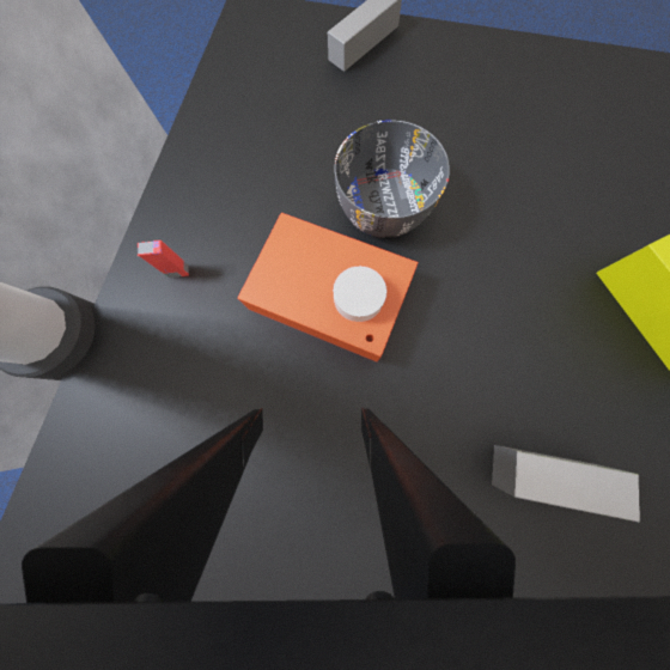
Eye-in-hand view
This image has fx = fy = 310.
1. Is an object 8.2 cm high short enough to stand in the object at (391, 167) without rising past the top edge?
Nope
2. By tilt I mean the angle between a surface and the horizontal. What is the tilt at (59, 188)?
Approx. 90°
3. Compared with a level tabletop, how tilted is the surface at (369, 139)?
Approx. 86°
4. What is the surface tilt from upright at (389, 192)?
Approx. 90°
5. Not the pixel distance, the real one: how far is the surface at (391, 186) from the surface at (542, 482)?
Approx. 30.8 cm
